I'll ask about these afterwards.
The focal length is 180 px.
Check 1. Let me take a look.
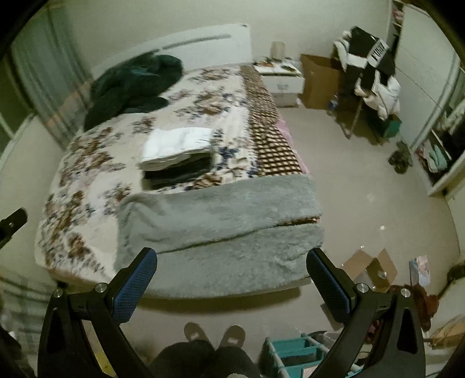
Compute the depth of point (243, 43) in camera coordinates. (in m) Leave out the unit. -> 1.36
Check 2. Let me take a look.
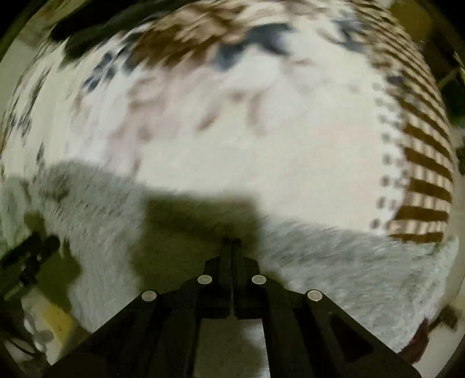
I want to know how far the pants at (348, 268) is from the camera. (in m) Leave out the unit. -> 0.13
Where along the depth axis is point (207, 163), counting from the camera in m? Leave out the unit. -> 0.13
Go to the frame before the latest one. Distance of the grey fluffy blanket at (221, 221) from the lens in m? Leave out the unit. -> 0.66
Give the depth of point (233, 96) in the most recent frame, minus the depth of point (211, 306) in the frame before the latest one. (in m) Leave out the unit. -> -0.81
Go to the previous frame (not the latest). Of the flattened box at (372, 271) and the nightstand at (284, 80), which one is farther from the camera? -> nightstand
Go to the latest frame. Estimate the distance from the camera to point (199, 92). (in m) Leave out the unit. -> 0.13
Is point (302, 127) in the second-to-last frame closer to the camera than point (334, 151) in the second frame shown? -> no
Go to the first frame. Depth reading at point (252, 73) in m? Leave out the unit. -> 1.38
